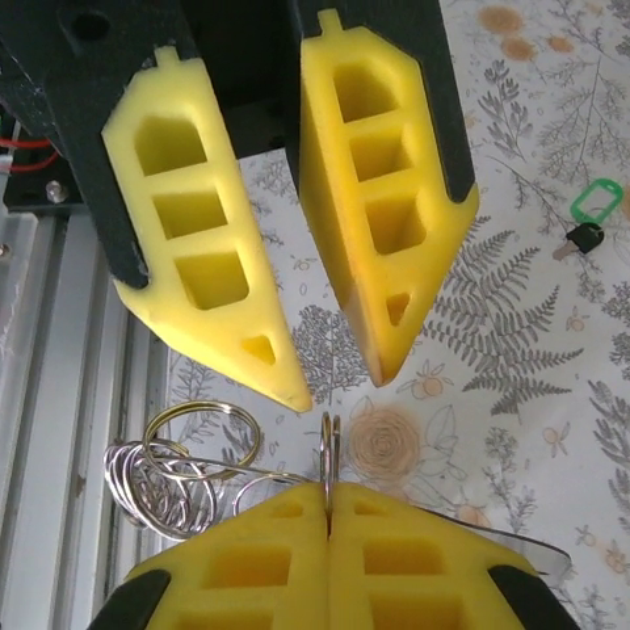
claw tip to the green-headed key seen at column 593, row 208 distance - 33.0 cm
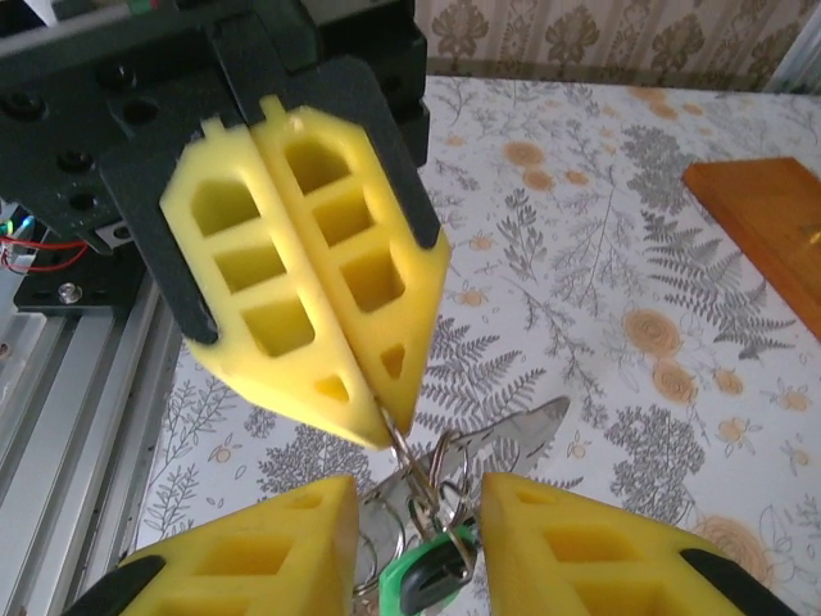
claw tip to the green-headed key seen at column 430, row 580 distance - 2.3 cm
